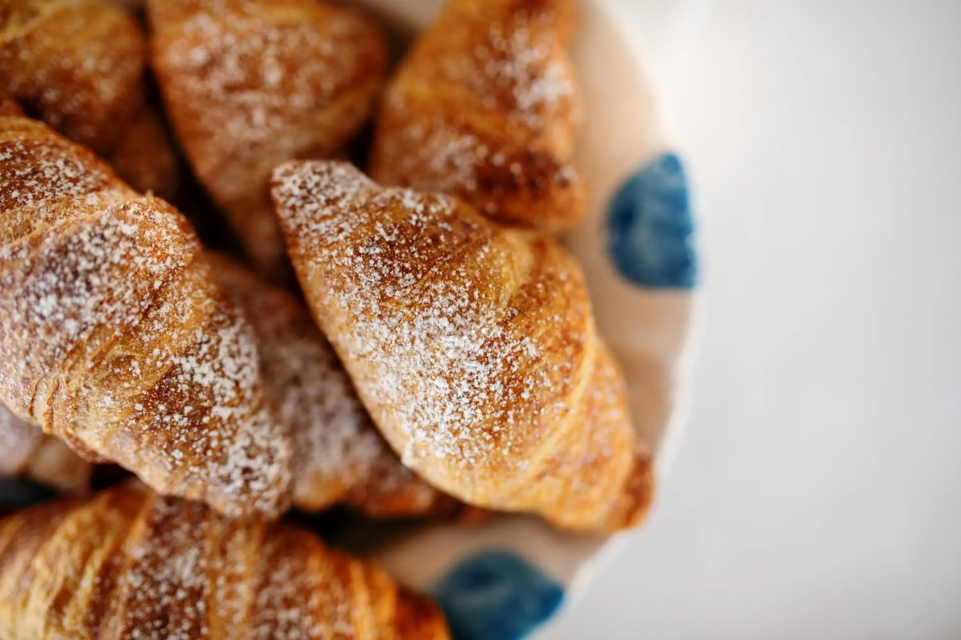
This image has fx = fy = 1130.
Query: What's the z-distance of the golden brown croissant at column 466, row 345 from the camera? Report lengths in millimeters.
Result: 264 mm.
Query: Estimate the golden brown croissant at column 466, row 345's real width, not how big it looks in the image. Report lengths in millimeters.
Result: 62 mm.
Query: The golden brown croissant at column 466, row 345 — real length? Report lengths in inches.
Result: 4.7 in.
